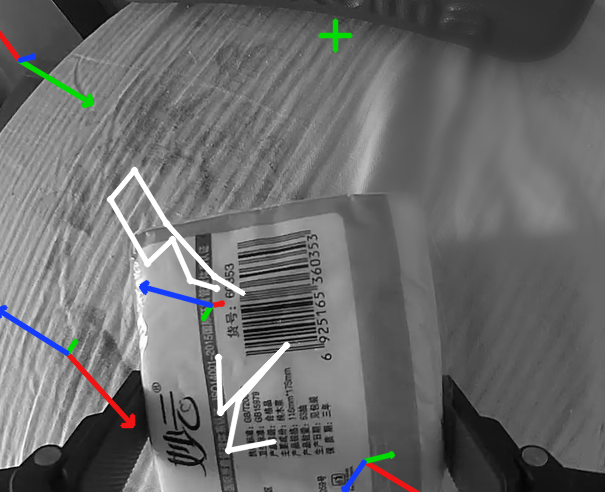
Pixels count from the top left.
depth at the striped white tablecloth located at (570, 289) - 133mm
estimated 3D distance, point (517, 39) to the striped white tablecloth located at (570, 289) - 109mm
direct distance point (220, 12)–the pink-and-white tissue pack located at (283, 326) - 203mm
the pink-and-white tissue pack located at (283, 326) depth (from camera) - 92mm
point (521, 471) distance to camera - 62mm
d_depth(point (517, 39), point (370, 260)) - 36mm
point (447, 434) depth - 87mm
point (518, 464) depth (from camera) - 63mm
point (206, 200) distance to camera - 164mm
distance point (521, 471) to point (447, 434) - 27mm
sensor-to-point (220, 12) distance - 202mm
